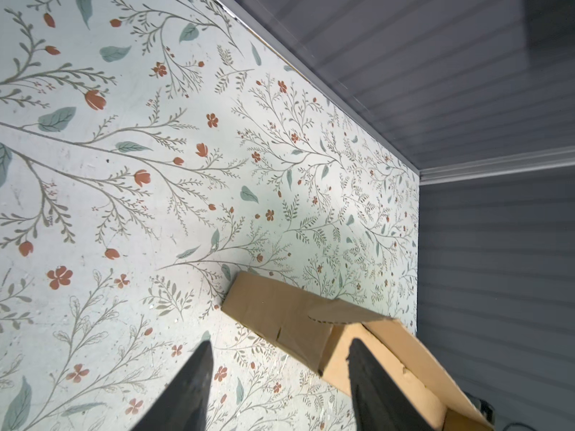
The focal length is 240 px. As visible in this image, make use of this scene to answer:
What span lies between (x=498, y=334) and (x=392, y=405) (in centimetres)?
84.0

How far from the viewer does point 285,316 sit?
0.712 ft

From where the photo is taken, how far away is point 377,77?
0.47 m

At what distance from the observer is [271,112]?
1.210 feet

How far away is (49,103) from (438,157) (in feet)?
2.84

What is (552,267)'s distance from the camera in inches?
24.30

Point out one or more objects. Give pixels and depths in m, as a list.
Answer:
- box (271, 313): 0.231 m

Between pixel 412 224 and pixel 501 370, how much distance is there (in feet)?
1.33

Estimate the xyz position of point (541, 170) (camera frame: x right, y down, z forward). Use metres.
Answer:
(0.676, -0.112, 0.665)

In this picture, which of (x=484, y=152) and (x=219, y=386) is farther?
(x=484, y=152)

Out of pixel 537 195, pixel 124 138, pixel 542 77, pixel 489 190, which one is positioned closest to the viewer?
pixel 124 138

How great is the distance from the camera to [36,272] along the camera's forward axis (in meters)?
0.19

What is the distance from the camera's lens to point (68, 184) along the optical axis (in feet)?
0.67

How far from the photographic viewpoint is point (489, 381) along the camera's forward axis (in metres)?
0.66

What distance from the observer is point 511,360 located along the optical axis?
0.63 metres

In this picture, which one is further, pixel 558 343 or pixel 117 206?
pixel 558 343

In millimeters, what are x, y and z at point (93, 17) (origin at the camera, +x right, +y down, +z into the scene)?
(-181, -172, 220)

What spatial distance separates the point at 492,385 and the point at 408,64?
773 millimetres
